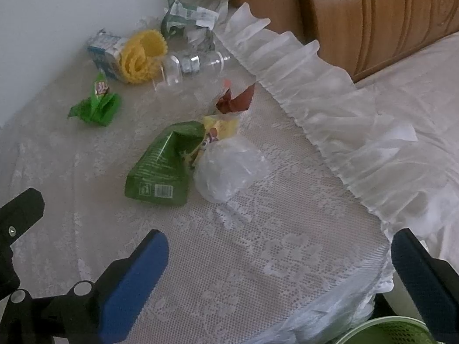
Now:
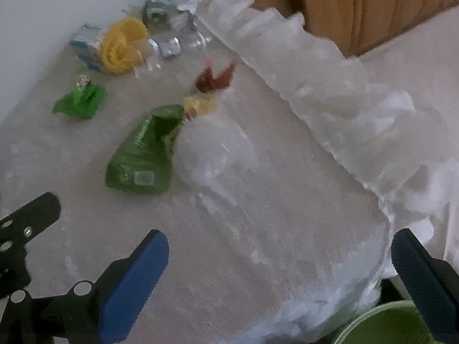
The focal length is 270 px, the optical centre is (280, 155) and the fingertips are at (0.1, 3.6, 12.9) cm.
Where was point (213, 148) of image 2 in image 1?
[234, 169]
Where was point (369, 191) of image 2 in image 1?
[372, 215]
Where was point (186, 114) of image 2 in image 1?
[208, 134]
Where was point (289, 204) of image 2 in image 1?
[300, 223]
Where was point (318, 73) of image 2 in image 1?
[330, 101]
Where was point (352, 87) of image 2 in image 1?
[360, 117]
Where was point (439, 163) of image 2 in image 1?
[436, 190]
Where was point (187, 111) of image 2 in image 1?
[208, 130]
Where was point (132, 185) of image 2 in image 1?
[151, 197]
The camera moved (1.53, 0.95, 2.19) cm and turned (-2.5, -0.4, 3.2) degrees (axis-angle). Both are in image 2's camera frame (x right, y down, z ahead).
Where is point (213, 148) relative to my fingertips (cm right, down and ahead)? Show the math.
In image 1: (234, 169)
Lens distortion: small
Corrected for the turn = (234, 169) rotated by (2.5, 0.4, -3.2) degrees = (237, 160)
Shift in x = 237 − 213 = 24 px
Pixels from centre = 237 − 280 = -43 px
Depth = (focal length × move right − pixels from centre × move ahead) ÷ shift = (270 × 1.53 − (-43) × 2.19) ÷ 24 = (413.1 − (-94.17)) ÷ 24 = 507.27 ÷ 24 = 21.1 cm
Right of the camera = (x − centre x) × depth ÷ focal length = (213 − 280) × 21.1 ÷ 270 = -5.2 cm
Down from the camera = (y − centre y) × depth ÷ focal length = (148 − 155) × 21.1 ÷ 270 = -0.5 cm
Offset = (right, down, depth) − fingertips = (-5.2, -0.5, 21.1) − (0.1, 3.6, 12.9) = (-5.3, -4.1, 8.2) cm
Between the fingers? no
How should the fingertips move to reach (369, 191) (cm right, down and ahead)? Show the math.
In image 1: (372, 215)
Lens distortion: small
Corrected for the turn = (372, 215) rotated by (2.5, 0.4, -3.2) degrees = (376, 198)
Shift in x = 376 − 369 = 7 px, too small to triangulate
Estimated depth ≈ 21.5 cm
Right of the camera ≈ 7.4 cm
Down from the camera ≈ 3.0 cm
Offset = (right, down, depth) − fingertips = (7.4, 3.0, 21.5) − (0.1, 3.6, 12.9) = (7.3, -0.6, 8.6) cm
Between the fingers? no
